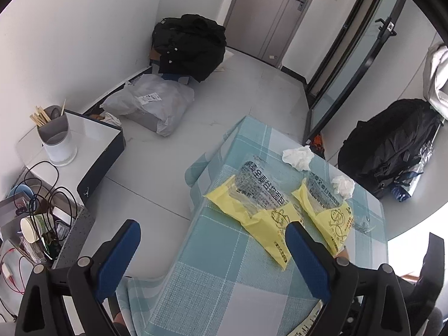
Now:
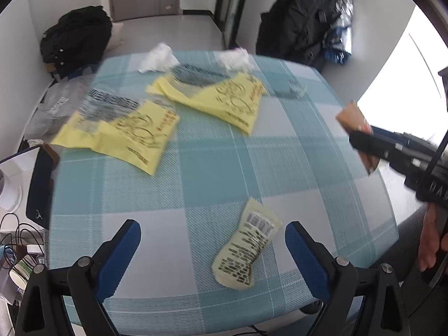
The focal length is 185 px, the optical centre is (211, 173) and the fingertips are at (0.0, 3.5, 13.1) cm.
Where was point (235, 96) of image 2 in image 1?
[338, 224]
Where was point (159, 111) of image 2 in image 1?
[296, 216]
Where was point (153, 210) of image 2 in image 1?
[269, 292]
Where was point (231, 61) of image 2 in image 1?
[343, 187]
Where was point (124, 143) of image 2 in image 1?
[275, 238]
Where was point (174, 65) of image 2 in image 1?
[308, 171]
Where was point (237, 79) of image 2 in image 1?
[342, 208]
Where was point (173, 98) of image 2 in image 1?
[305, 208]
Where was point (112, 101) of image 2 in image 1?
[265, 185]
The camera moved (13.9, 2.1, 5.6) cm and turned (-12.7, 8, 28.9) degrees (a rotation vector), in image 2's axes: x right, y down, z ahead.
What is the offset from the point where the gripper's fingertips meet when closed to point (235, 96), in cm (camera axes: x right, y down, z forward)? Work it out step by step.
Same point in image 1: (338, 224)
Lens distortion: too large to triangulate
Depth by eye: about 20.2 cm
Right of the camera: about 2.8 cm
Down from the camera: about -9.0 cm
Offset = (right, down, depth) - fingertips = (2.8, -9.0, 20.2) - (0.0, 3.5, 13.1) = (2.8, -12.5, 7.1) cm
If I closed now, would that point be between the fingertips? no
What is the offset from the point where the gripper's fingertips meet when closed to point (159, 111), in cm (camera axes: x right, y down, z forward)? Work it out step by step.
Same point in image 1: (296, 216)
Lens distortion: too large to triangulate
Depth by eye: about 18.5 cm
Right of the camera: about -5.5 cm
Down from the camera: about -6.7 cm
Offset = (right, down, depth) - fingertips = (-5.5, -6.7, 18.5) - (0.0, 3.5, 13.1) = (-5.5, -10.2, 5.4) cm
If I closed now, would that point be between the fingertips? no
